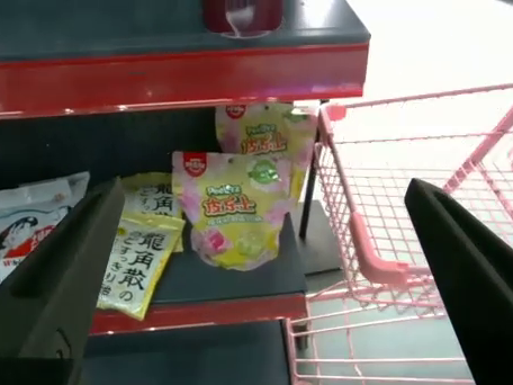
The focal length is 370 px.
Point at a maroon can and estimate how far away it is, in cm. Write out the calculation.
Position in the image: (242, 18)
Endpoints: (204, 19), (281, 19)
Size in pixels = 281 − 204 = 77 px
True size ≈ 6.1 cm
Distance from the camera = focal length × true size ÷ size in pixels = 370 × 6.1 ÷ 77 = 29.3 cm
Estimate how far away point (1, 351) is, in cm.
6.4
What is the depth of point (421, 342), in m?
1.021
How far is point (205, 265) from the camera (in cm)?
63.0
